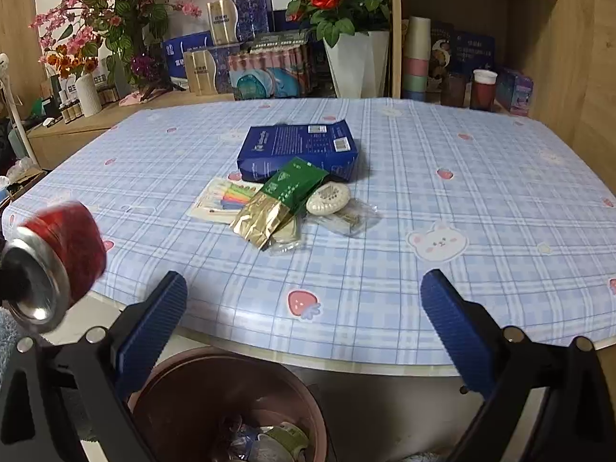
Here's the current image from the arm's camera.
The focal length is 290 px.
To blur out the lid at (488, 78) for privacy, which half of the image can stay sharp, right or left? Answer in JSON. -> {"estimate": "left"}
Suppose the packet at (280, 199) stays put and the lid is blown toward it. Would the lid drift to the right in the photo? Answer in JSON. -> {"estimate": "no"}
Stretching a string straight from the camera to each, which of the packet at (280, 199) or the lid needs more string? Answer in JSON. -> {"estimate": "the lid"}
